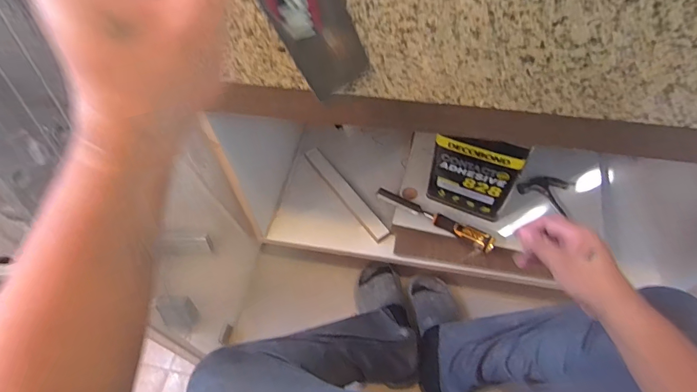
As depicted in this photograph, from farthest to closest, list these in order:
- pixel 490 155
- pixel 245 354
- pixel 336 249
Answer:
pixel 336 249
pixel 490 155
pixel 245 354

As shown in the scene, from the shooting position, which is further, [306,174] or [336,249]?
[306,174]

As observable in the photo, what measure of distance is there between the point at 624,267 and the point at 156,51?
42.17 inches

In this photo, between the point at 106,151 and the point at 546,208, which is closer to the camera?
the point at 106,151

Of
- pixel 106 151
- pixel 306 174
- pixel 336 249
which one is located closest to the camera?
pixel 106 151

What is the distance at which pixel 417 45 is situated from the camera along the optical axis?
0.416 metres

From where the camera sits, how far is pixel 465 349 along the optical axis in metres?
0.788

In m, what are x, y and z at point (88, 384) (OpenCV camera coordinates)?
(-0.160, 0.116, 0.249)

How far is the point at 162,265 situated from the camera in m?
1.114

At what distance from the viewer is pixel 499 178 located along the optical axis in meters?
0.773

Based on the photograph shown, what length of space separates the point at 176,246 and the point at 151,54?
1.079 metres

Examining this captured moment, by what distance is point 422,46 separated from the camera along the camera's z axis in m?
0.415

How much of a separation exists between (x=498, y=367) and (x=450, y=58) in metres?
0.587

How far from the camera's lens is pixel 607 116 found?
43.7cm

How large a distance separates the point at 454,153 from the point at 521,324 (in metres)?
0.337

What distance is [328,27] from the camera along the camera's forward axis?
23.4 cm

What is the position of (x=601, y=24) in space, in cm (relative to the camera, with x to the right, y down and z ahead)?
(22.4, -15.2, 35.9)

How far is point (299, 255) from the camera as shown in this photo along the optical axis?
108.7cm

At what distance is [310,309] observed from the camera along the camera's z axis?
0.997 m

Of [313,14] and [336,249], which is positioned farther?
[336,249]

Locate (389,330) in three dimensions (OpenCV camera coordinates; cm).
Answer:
(8.2, 27.1, 82.0)

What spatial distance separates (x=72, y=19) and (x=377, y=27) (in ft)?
0.993

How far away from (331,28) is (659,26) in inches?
12.08
